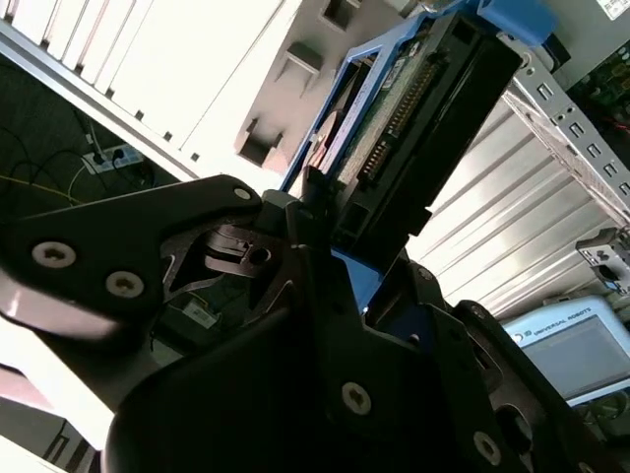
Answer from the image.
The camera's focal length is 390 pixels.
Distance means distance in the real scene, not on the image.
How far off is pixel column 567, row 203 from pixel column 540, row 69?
0.299 m
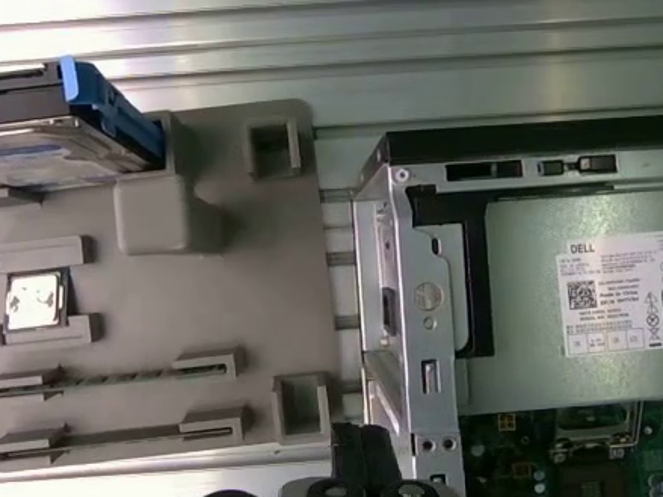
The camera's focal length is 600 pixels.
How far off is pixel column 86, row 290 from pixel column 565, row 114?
0.318 m
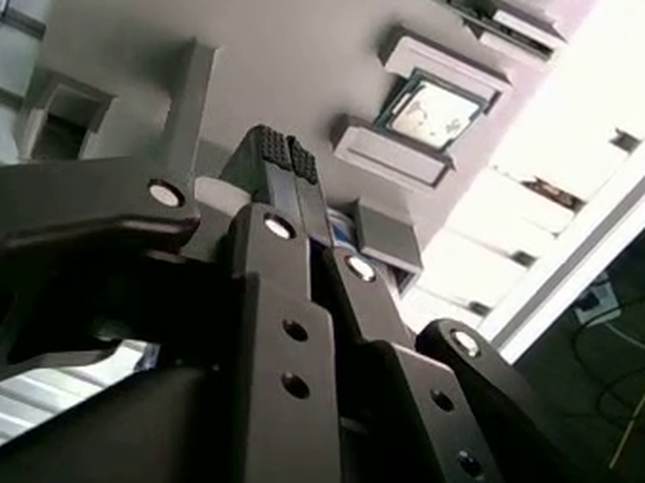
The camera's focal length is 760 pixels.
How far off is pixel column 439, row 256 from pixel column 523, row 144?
0.075 m
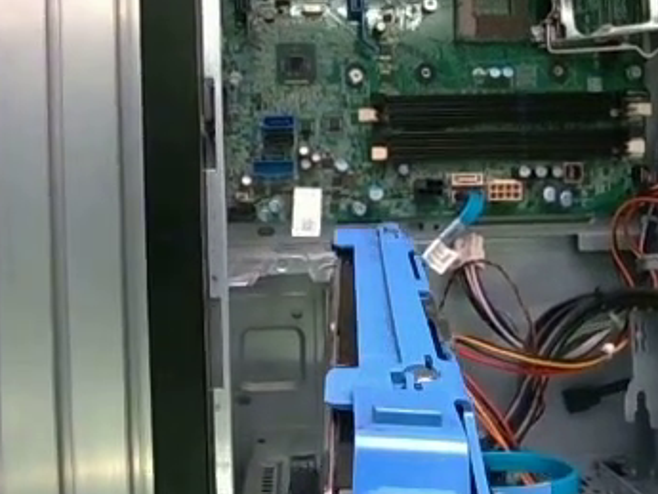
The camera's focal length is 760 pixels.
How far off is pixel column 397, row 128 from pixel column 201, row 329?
0.192 m
